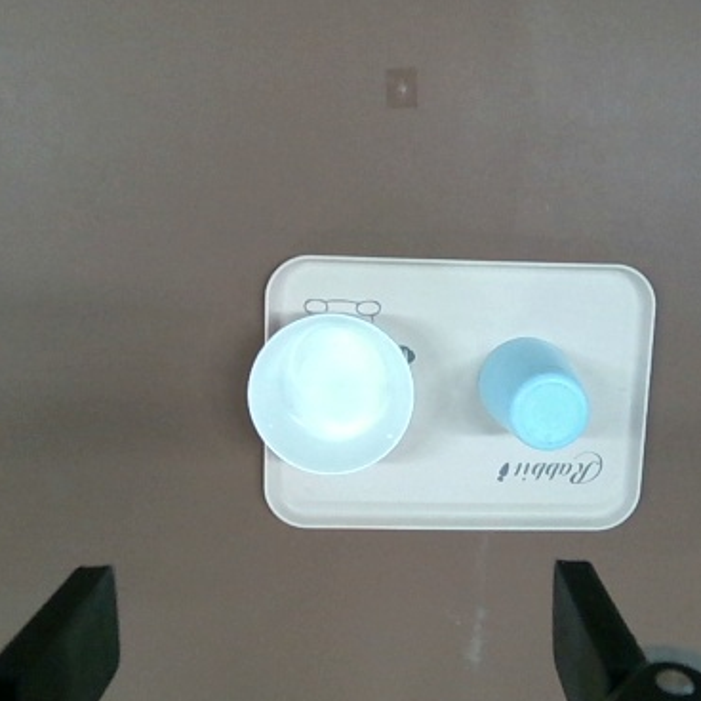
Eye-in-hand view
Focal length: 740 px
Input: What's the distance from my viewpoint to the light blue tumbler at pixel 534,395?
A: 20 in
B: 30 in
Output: A: 20 in
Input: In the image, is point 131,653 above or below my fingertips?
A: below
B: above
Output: A: below
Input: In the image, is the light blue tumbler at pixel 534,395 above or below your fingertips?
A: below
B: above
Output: B: above
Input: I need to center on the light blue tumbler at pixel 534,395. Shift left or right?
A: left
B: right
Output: B: right
